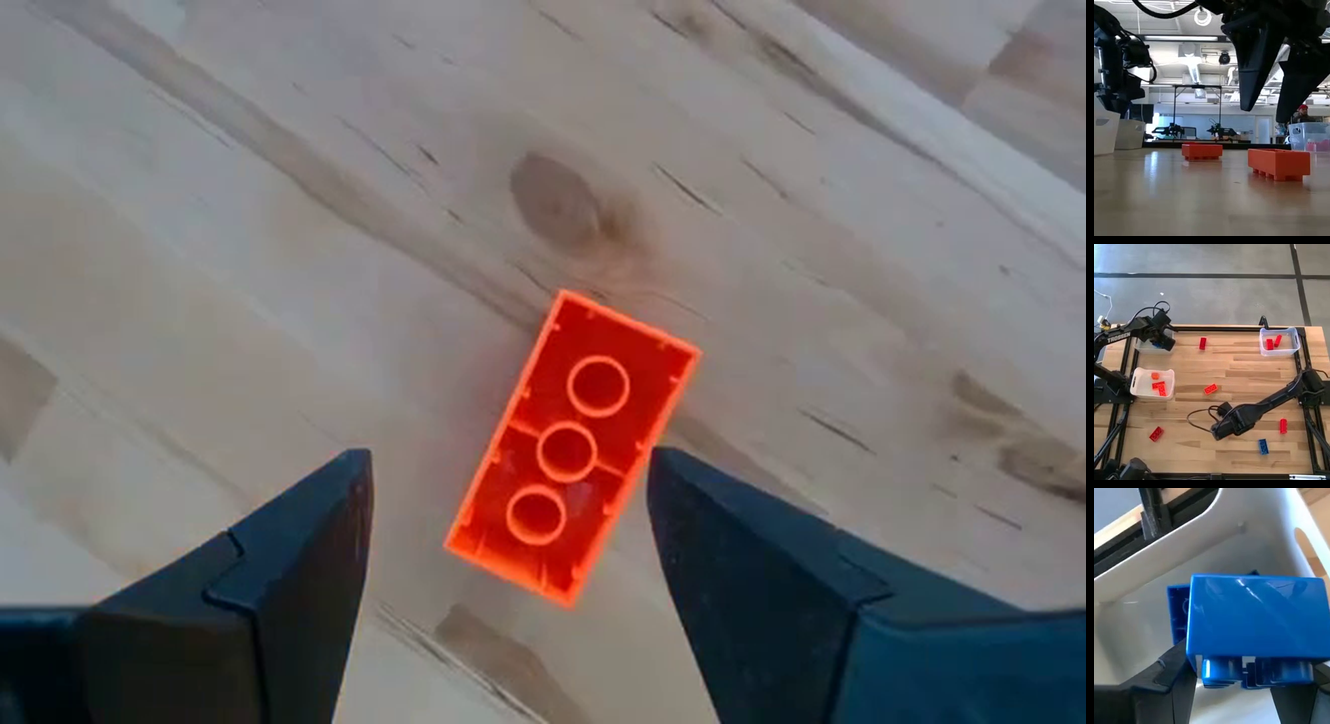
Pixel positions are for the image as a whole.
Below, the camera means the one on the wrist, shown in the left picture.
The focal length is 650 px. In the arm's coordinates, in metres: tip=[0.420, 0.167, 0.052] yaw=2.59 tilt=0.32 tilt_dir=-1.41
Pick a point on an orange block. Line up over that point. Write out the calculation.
Orange block: pixel (573, 447)
Going straight down, the gripper lands at: (535, 427)
Offset right in the image ≈ 0.008 m
Offset up in the image ≈ -0.004 m
Image right, in the arm's axes = (cos(yaw), sin(yaw)) = (cos(2.59), sin(2.59)) = (-0.852, 0.524)
Image up, in the arm's axes = (-sin(yaw), cos(yaw)) = (-0.524, -0.852)
Move = offset right × image right + offset up × image up = 0.008 × (-0.852, 0.524) + (-0.004) × (-0.524, -0.852) = (-0.005, 0.008) m
New position = tip + move = (0.420, 0.167) + (-0.005, 0.008) = (0.415, 0.175) m
Distance to move = √((-0.005)² + 0.008²) = 0.009 m
Lined up already (within 0.02 m)? 0.009 < 0.02, so yes
